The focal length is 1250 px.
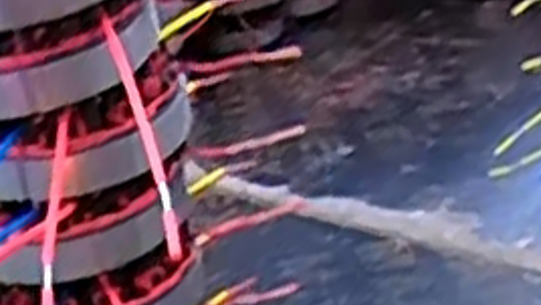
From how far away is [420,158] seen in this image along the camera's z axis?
0.833 meters

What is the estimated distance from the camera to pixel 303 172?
830 mm

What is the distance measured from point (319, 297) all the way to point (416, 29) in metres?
0.409

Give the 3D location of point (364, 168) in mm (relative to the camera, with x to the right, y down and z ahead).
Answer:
(62, 11, 829)

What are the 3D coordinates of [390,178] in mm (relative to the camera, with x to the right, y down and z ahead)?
(78, 17, 811)

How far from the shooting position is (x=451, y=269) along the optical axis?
701 millimetres

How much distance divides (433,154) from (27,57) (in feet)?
1.557

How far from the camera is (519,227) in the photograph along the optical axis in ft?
2.393

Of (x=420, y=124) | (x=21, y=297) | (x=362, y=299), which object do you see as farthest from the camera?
(x=420, y=124)

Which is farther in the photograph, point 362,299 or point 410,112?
point 410,112

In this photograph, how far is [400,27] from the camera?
1.050 meters

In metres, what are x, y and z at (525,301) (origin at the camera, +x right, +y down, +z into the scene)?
(0.136, 0.080, 0.664)

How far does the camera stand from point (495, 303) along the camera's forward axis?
668mm

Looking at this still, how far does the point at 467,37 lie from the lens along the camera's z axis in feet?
3.355

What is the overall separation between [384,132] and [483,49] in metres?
0.161

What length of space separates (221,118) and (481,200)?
0.830 feet

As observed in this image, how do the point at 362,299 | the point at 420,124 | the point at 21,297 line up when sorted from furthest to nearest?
the point at 420,124 > the point at 362,299 > the point at 21,297

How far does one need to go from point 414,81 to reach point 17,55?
58.6cm

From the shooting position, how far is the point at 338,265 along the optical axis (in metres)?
0.722

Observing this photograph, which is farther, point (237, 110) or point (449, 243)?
point (237, 110)

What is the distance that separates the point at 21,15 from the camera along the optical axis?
0.389 meters

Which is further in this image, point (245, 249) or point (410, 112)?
point (410, 112)

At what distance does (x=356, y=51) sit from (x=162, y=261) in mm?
593
